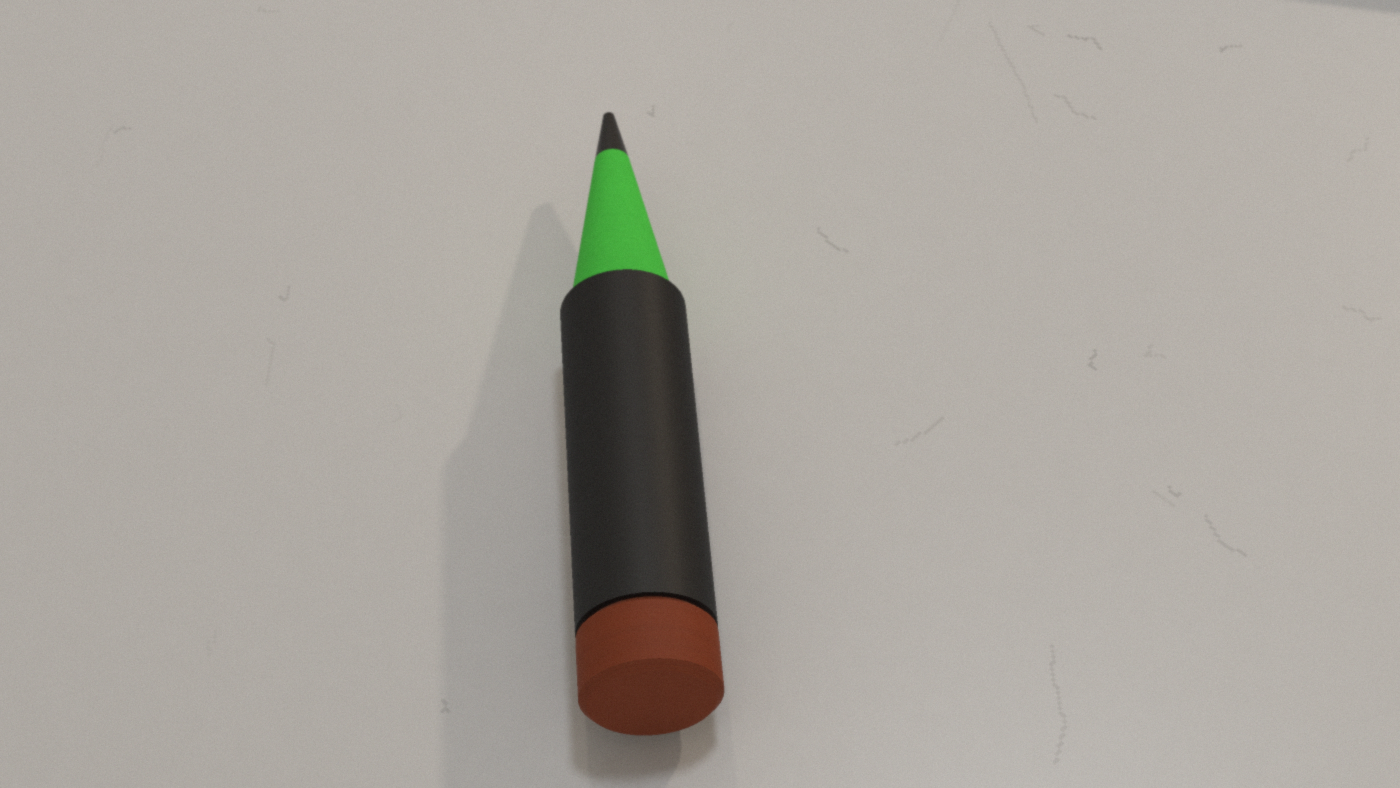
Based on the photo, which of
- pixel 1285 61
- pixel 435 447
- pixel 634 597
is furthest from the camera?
pixel 1285 61

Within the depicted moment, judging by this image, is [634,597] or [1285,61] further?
[1285,61]

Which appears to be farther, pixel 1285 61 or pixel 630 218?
pixel 1285 61

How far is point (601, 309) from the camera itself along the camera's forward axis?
10.08 inches

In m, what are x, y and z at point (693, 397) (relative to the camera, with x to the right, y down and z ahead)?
(-0.001, 0.000, 0.254)

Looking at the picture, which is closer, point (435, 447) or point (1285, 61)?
point (435, 447)

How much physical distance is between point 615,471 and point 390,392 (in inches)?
1.84

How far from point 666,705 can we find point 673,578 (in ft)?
0.050

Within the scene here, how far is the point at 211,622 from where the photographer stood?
248 millimetres

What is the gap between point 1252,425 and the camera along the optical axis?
0.261 metres

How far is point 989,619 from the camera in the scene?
244 millimetres

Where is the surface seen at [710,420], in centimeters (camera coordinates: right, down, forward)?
(0.1, 0.4, 26.5)

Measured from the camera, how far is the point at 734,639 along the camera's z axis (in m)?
0.244

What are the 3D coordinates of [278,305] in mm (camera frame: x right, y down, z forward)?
(-62, -13, 282)

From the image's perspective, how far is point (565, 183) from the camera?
11.61 inches

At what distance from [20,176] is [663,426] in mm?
122

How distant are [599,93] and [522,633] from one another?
0.100 meters

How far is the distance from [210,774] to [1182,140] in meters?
0.170

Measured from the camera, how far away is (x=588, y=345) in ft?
0.831

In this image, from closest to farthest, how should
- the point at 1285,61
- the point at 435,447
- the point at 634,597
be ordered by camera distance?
the point at 634,597
the point at 435,447
the point at 1285,61

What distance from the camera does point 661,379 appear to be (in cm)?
24.9

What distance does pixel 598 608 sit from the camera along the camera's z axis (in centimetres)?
23.0
